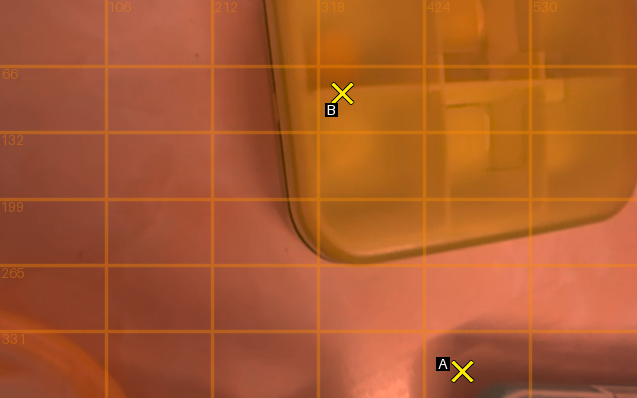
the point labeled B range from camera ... 9.0 cm
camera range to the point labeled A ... 11.8 cm
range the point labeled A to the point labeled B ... 8.5 cm
